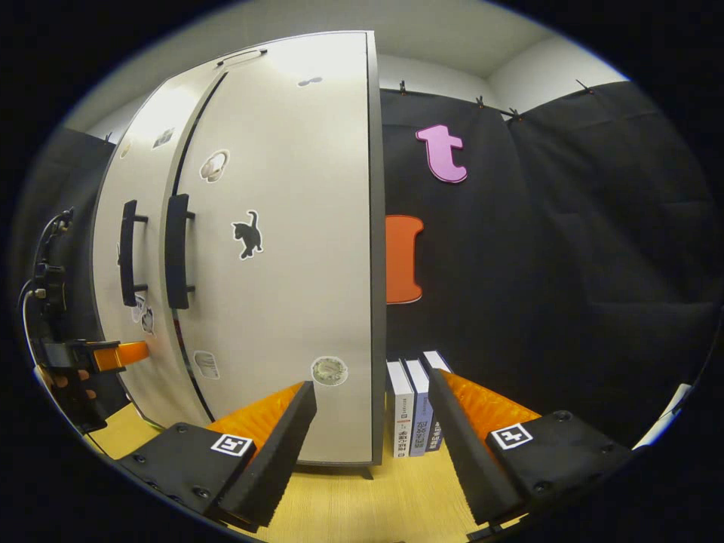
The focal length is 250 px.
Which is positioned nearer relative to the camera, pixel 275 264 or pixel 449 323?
pixel 275 264

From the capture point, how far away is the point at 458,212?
2.606 feet

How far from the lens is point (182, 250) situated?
20.0 centimetres

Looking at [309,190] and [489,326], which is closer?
[309,190]

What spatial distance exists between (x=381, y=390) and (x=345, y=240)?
0.232m

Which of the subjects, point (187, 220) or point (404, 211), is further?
point (404, 211)

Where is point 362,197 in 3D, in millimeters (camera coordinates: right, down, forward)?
(0, -99, 274)

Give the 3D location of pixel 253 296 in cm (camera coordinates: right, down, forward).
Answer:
(-12.3, 3.2, 25.3)

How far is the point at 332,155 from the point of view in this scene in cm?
26.3

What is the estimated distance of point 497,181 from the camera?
0.787 m

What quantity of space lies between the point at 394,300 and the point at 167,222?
2.304 feet

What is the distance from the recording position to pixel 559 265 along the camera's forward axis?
2.202 feet

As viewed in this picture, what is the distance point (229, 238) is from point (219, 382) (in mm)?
218

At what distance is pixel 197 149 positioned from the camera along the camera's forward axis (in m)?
0.230

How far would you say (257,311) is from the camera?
25.5 centimetres

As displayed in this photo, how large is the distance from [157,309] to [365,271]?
0.918 feet

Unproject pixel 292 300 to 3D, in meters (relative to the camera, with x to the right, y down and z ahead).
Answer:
(-0.079, 0.037, 0.262)

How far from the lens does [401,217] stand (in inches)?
31.30

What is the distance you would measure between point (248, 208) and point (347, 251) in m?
0.129

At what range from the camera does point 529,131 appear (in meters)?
0.700

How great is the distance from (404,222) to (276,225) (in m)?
0.607
